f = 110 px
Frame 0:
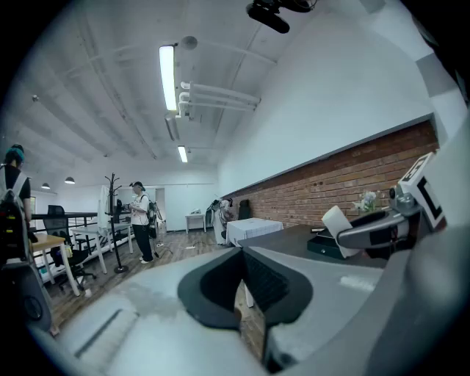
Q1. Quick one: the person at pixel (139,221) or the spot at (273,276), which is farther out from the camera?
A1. The person at pixel (139,221).

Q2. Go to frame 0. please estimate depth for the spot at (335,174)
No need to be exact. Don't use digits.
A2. Eighty centimetres.

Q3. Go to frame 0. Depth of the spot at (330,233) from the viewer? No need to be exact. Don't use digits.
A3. Fifty-six centimetres.

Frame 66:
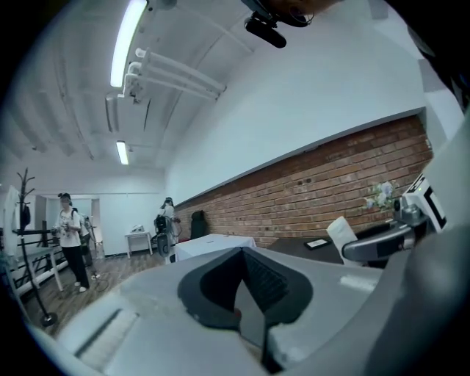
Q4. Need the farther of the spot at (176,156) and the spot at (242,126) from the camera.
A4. The spot at (176,156).

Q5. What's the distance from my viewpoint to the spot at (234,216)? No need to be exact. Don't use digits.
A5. One hundred thirty centimetres.

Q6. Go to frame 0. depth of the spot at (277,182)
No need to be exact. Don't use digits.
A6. One hundred fifty-four centimetres.

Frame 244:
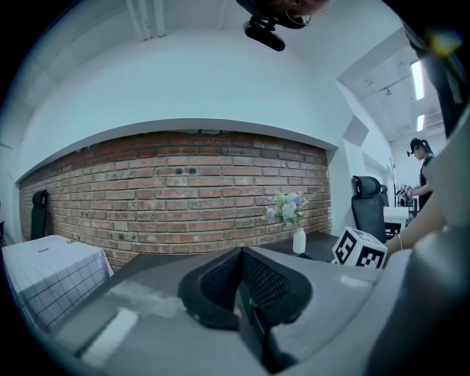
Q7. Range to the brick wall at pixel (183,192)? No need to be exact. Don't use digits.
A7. Fifty-three centimetres.

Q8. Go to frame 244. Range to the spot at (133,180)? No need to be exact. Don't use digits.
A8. Forty-seven centimetres.

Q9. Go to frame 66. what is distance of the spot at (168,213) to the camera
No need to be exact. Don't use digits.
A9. One hundred ninety centimetres.

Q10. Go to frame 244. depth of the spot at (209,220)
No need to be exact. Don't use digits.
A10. Fifty-five centimetres.

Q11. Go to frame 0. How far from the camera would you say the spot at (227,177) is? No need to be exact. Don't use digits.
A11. Three hundred thirty-one centimetres.

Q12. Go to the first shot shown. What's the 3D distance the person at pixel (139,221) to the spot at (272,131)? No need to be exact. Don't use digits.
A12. Two hundred seventy-seven centimetres.

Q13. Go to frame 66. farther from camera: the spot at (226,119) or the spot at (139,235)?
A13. The spot at (139,235).

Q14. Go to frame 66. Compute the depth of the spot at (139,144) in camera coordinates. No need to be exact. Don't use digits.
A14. Two hundred twenty-three centimetres.

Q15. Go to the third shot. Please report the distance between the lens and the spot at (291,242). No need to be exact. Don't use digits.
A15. Sixty-one centimetres.

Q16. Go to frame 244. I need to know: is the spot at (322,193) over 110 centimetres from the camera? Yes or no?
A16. No.

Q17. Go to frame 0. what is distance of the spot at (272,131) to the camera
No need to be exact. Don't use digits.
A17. One hundred thirty-six centimetres.

